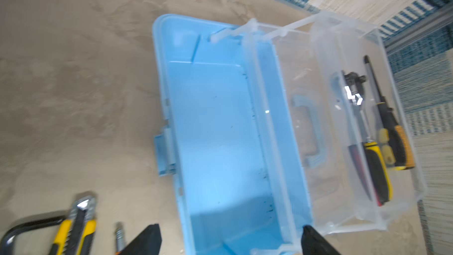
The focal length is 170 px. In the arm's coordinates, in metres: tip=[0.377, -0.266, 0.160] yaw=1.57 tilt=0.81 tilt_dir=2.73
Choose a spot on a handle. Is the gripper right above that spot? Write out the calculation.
Handle: at (319, 155)
Where the gripper would land: (186, 208)
Gap right in the image: about 0.252 m
Gap up in the image: about 0.081 m
Image right, in the arm's axes = (cos(yaw), sin(yaw)) = (cos(1.57), sin(1.57)) = (0.001, 1.000)
Image up, in the arm's axes = (-sin(yaw), cos(yaw)) = (-1.000, 0.001)
Move = gap right * image right + gap up * image up = 0.252 * (0.001, 1.000) + 0.081 * (-1.000, 0.001) = (-0.081, 0.252) m
Goal = tip + move = (0.377, -0.266) + (-0.081, 0.252) = (0.296, -0.014) m
Length of the move = sqrt((-0.081)^2 + 0.252^2) = 0.265 m
Lined up (within 0.02 m)? 0.265 >= 0.02, so no
